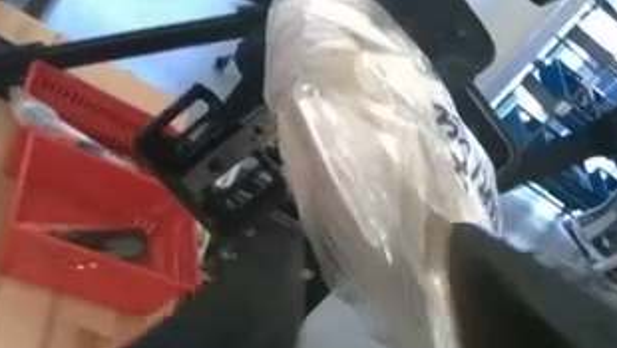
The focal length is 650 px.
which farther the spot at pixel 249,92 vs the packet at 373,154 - The spot at pixel 249,92
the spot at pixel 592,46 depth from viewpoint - 15.4 feet
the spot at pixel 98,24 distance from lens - 8.8 feet
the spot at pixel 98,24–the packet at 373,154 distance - 9.1 feet
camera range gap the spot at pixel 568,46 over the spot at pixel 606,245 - 2.7 feet
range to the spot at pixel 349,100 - 0.4 feet
